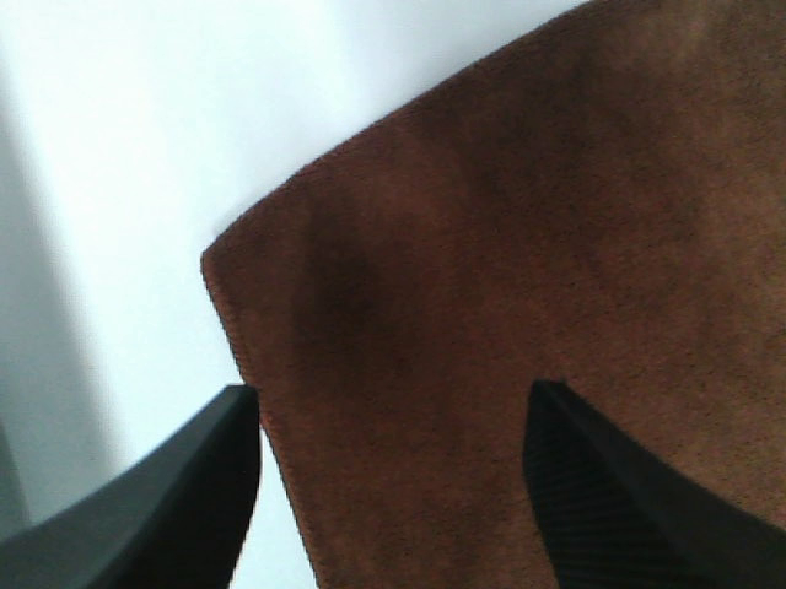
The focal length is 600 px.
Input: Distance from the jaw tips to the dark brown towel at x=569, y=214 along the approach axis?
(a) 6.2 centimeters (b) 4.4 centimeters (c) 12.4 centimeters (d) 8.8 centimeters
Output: d
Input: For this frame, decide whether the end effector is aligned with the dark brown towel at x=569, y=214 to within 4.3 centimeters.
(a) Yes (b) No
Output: b
